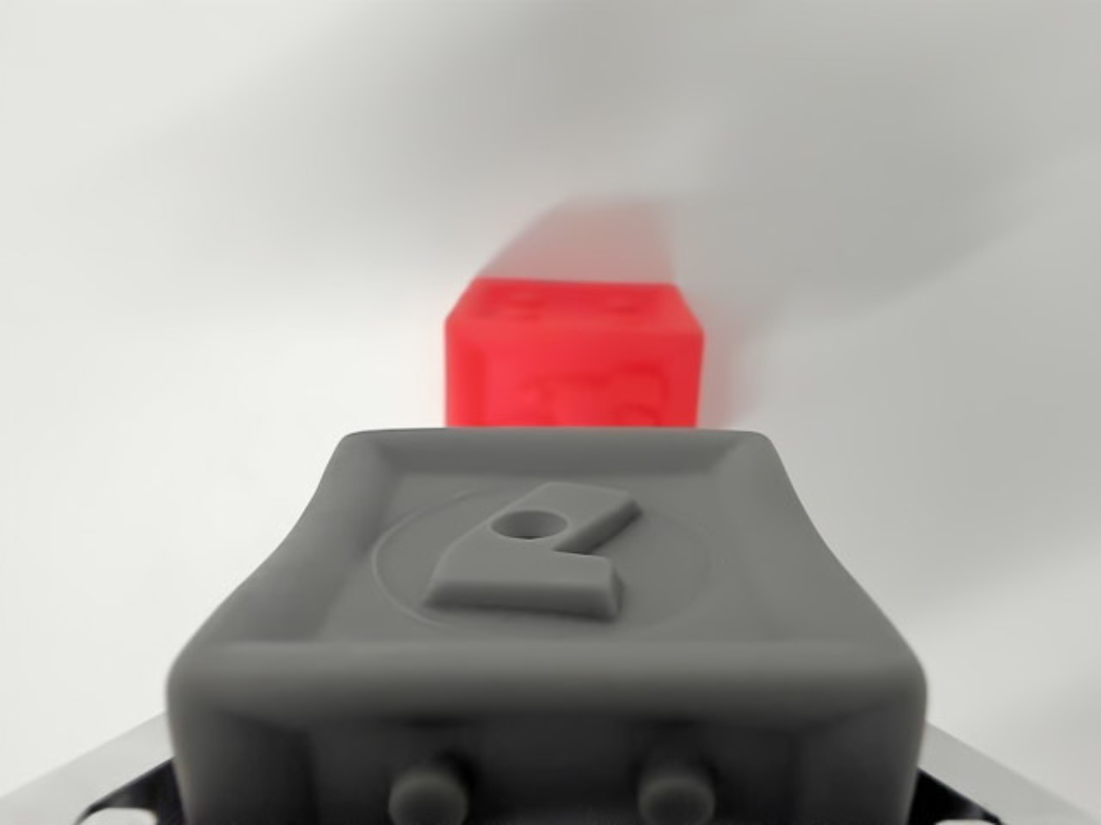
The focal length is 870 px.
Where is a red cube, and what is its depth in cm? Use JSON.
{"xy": [544, 353], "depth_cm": 18.1}
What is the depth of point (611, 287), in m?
0.22
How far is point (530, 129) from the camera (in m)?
0.22
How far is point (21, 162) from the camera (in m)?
0.22
